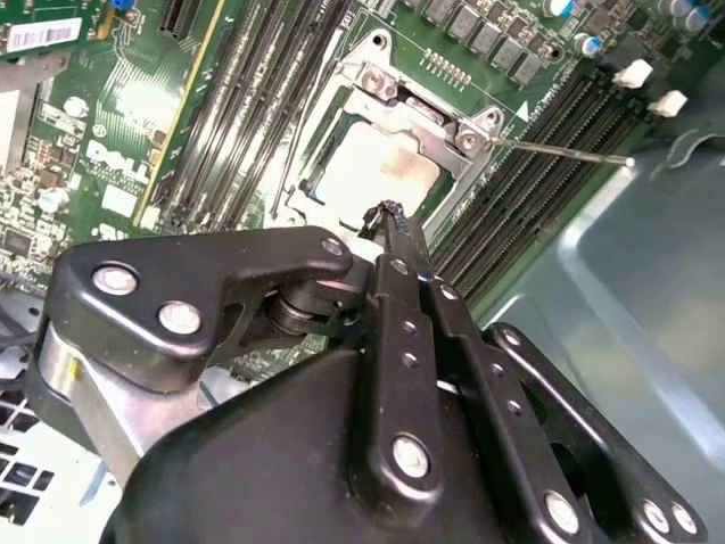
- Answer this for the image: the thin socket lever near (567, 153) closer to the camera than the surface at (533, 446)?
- No
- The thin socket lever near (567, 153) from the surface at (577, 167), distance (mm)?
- Somewhere around 12 mm.
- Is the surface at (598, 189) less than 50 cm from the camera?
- Yes
